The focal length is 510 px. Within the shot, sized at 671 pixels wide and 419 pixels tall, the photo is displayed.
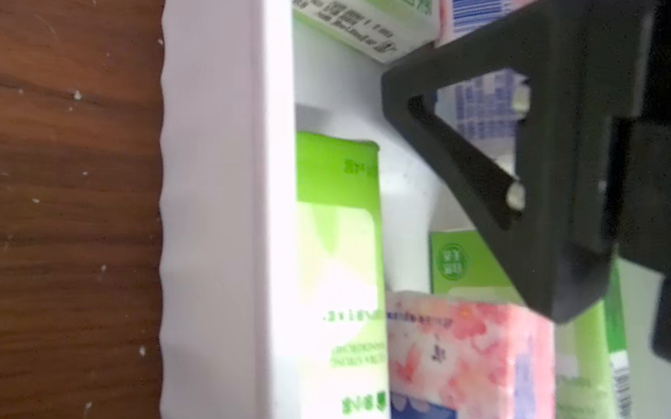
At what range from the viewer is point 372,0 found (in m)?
0.152

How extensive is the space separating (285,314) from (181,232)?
0.050 meters

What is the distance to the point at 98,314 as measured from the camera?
11.7cm

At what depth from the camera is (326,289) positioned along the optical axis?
127 millimetres

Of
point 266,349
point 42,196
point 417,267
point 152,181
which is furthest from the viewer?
point 417,267

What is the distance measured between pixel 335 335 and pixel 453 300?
0.034 m

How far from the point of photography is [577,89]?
4.41 inches

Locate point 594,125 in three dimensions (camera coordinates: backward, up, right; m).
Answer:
(-0.110, 0.016, 0.048)

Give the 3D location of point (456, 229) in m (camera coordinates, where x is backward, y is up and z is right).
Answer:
(-0.201, -0.006, 0.041)

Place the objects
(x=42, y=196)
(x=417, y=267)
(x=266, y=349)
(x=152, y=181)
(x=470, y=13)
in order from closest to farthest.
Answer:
1. (x=266, y=349)
2. (x=42, y=196)
3. (x=152, y=181)
4. (x=470, y=13)
5. (x=417, y=267)

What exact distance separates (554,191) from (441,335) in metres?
0.044

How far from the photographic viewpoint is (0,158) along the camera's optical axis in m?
0.102

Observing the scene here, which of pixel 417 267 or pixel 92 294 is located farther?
pixel 417 267

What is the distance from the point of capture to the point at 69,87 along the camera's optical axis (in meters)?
0.114

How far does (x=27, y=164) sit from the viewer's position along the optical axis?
0.106m

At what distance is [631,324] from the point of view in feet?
0.629

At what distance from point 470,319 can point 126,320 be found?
0.086 m

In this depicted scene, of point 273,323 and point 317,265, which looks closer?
point 273,323

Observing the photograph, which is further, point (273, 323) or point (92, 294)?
point (92, 294)

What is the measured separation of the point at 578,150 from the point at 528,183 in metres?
0.018

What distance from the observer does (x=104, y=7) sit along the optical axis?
0.122 metres

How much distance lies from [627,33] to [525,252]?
2.15 inches

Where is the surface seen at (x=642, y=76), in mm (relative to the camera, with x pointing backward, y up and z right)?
(-102, 22, 52)
